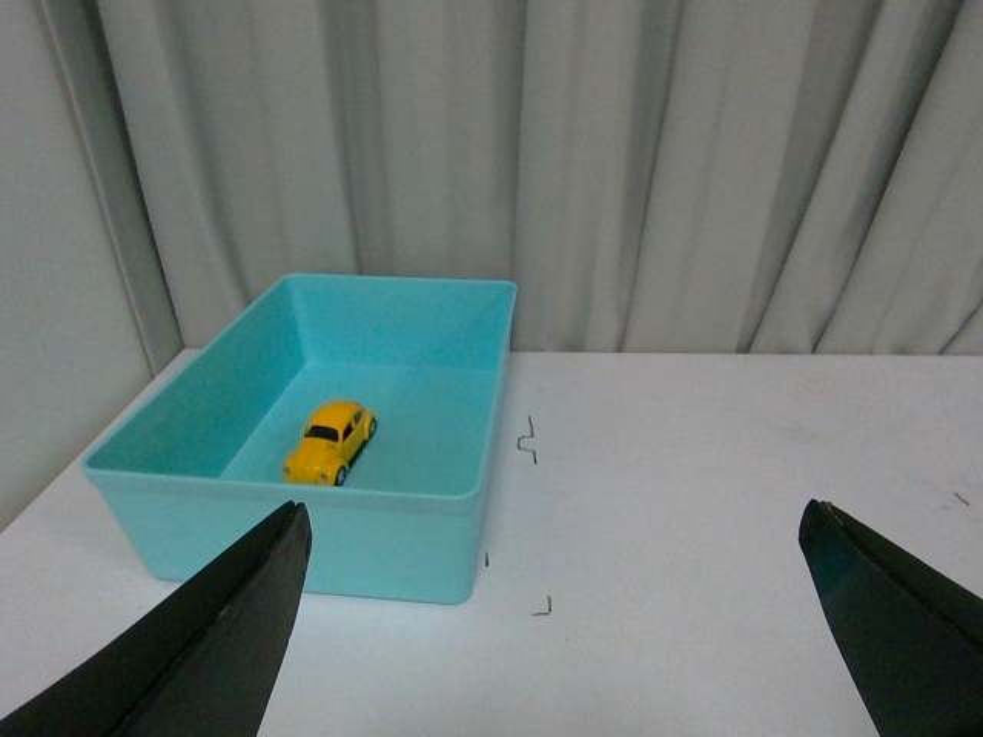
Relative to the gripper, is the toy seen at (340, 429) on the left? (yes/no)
Yes
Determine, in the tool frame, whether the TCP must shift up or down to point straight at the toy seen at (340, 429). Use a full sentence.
For pointing at the toy seen at (340, 429), the required vertical shift in the gripper frame is down.
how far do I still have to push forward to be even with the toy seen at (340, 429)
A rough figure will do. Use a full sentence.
Along where the gripper points, the separation between its tips and the toy seen at (340, 429) is 0.31 meters.
